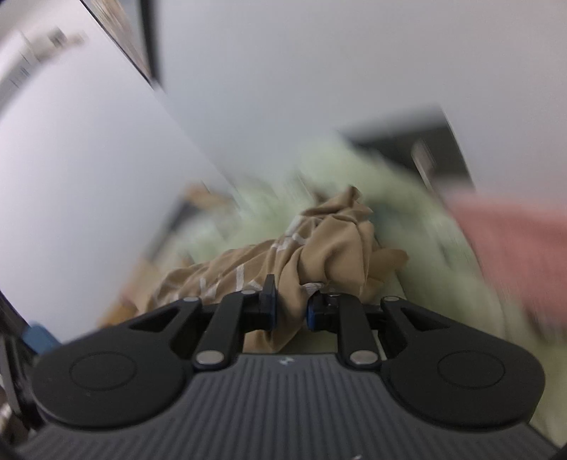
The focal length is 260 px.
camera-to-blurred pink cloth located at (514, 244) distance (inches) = 7.0
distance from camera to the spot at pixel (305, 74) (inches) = 13.0
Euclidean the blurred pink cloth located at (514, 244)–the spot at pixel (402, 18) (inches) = 9.1
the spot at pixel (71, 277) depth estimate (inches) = 40.9
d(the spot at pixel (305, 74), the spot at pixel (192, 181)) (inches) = 41.7
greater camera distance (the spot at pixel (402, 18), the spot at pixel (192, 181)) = spot at pixel (192, 181)
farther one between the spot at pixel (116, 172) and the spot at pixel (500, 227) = spot at pixel (116, 172)
